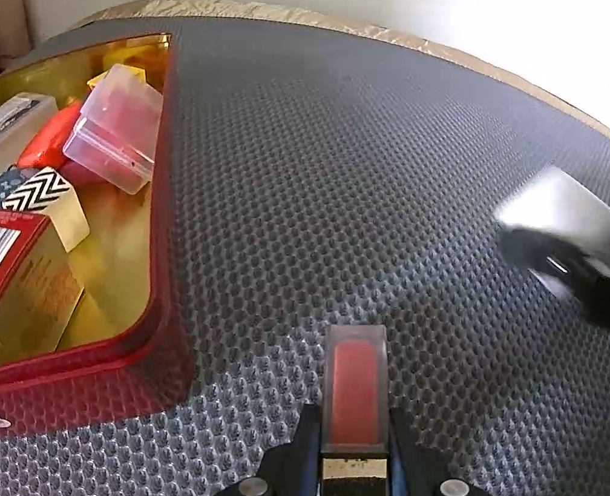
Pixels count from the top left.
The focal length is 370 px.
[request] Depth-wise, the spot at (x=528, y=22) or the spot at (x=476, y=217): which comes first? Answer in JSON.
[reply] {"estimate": "spot at (x=476, y=217)"}
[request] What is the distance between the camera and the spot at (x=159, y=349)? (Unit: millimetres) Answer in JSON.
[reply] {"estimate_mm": 121}
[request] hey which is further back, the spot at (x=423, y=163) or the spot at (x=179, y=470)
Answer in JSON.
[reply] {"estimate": "spot at (x=423, y=163)"}
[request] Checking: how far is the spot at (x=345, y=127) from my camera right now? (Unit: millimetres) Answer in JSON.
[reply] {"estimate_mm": 295}
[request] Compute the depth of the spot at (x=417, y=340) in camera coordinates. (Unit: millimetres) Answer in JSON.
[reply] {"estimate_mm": 181}
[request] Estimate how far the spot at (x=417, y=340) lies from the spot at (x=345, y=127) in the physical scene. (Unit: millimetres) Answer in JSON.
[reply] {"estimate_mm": 187}
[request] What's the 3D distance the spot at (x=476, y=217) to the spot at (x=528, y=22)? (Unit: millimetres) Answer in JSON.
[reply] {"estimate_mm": 449}
